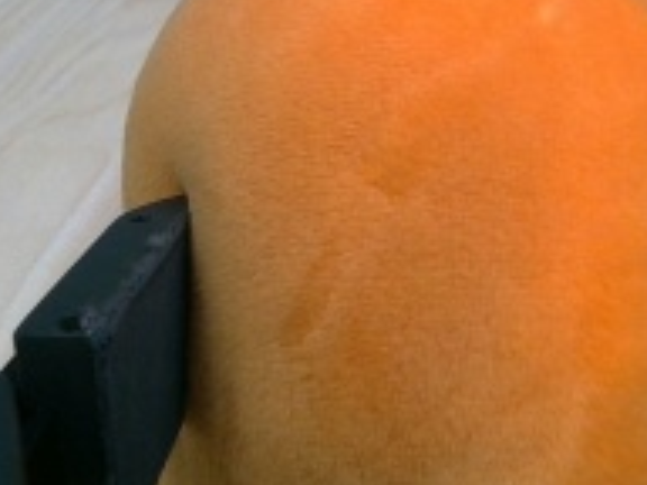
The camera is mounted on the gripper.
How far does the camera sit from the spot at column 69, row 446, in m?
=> Approx. 0.064 m.
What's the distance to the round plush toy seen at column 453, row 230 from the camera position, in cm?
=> Approx. 6.9 cm.
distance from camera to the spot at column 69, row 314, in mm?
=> Approx. 65 mm.
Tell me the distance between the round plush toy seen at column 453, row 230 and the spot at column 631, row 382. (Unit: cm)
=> Approx. 2.2 cm.
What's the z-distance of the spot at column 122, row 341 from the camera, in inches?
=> Approx. 2.6 in.
